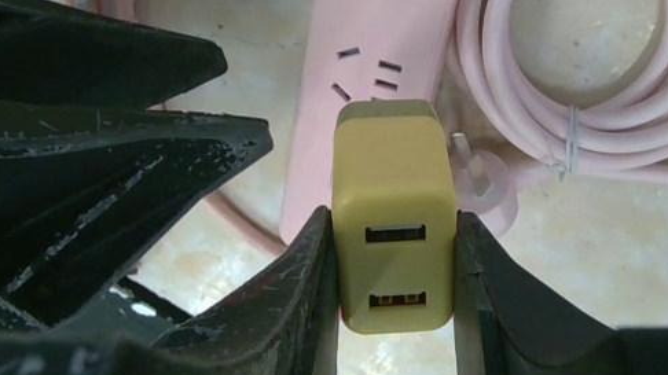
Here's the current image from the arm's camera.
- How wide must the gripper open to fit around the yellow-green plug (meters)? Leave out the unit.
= 0.025
